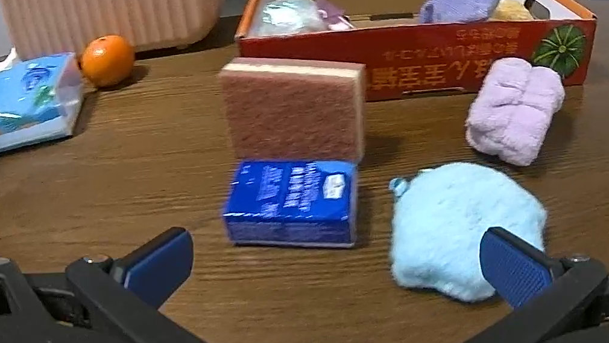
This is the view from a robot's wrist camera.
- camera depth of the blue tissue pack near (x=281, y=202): 25.2 cm
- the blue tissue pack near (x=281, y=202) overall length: 7.5 cm
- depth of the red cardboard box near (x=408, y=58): 37.3 cm
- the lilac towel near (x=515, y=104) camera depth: 29.7 cm
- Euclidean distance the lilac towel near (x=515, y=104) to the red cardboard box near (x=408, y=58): 10.8 cm
